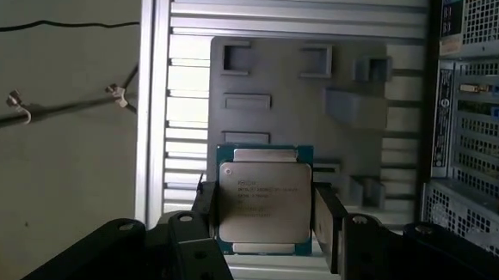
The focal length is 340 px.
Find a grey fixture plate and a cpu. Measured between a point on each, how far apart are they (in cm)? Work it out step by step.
Grey fixture plate: pixel (298, 105), depth ≈ 42.0 cm
Cpu: pixel (263, 198), depth ≈ 15.7 cm
Offset in the image plane ≈ 7.0 cm
Depth offset = 42.0 - 15.7 = 26.3 cm
Total distance = √(offset in the image plane² + depth offset²) = √(7.0² + 26.3²) = 27.2 cm
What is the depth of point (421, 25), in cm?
41.9
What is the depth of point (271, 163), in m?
0.157
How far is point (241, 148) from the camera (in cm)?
16.3
